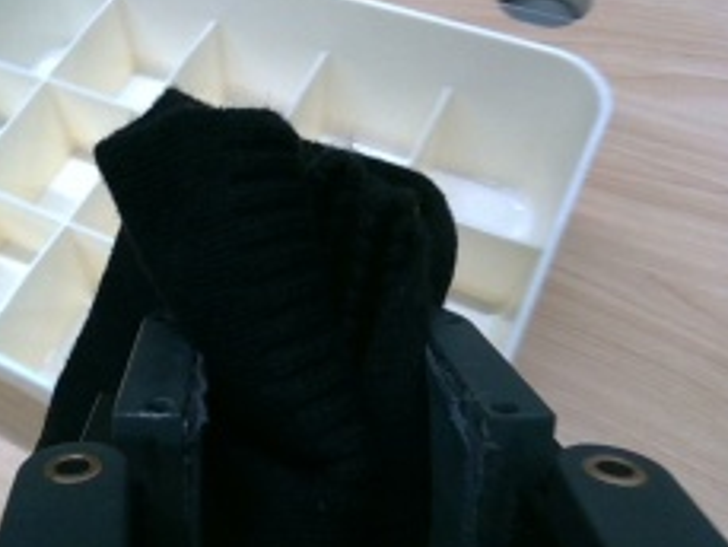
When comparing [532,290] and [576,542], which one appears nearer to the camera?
[576,542]

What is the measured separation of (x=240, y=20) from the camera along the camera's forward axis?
0.319 m

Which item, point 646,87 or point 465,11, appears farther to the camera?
point 465,11

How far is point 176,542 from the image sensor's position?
2.81 inches

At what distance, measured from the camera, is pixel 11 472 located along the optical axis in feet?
0.854

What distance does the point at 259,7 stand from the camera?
31.0 cm

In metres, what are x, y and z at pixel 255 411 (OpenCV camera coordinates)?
(-0.013, 0.017, 0.083)

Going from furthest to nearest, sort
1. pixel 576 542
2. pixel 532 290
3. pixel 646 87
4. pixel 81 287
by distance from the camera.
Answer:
pixel 646 87
pixel 81 287
pixel 532 290
pixel 576 542

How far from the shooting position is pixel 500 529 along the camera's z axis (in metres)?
0.077

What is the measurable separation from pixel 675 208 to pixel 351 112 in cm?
15.1

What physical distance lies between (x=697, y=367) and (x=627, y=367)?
0.026 m

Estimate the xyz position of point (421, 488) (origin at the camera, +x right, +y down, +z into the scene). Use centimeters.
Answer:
(0.7, 2.7, 8.8)

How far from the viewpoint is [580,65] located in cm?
27.3

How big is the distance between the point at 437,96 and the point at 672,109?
0.128 meters

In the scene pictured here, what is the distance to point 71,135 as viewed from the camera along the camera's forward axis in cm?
33.3

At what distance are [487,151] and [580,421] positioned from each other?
0.400ft

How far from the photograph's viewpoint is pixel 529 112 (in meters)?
0.299

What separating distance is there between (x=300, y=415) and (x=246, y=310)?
0.014 meters

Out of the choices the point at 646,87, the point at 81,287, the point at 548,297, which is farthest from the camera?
the point at 646,87

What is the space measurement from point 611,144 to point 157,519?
32.7cm

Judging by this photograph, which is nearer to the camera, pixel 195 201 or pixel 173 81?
pixel 195 201

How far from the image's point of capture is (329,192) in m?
0.094

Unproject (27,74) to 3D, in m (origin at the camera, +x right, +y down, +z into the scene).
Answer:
(-0.158, -0.094, 0.308)
